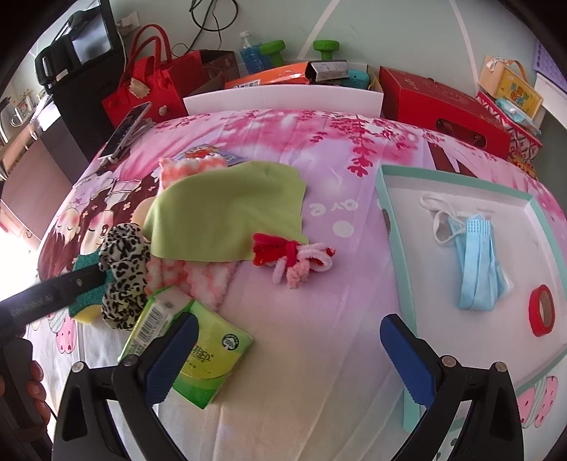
Operator: Could you work out the distance between pixel (391, 396) and pixel (192, 378)? [mm] Tell me briefly.
Robot: Around 135 mm, point to point.
Operator: Pixel (457, 200) — depth? [mm] Tell me briefly.
Robot: Close to 194 mm.
Operator: Along the viewing direction, how far away is pixel (192, 378)? [mm] Answer in a sentence.
Robot: The depth is 114 mm.
Operator: Estimate depth: pixel (369, 129). [mm] Tell me briefly.
Robot: Around 272 mm.
Operator: If I drew a straight line from pixel (355, 312) to pixel (397, 294), how long would it be? [mm] Tell me briefly.
Robot: Estimated: 38 mm.
Operator: distance from camera to pixel (391, 396)? [mm] Answer in a sentence.
Robot: I'd estimate 115 mm.
Operator: What's the camera's distance to pixel (397, 294)? [mm] Tell me briefly.
Robot: 153 mm or so.
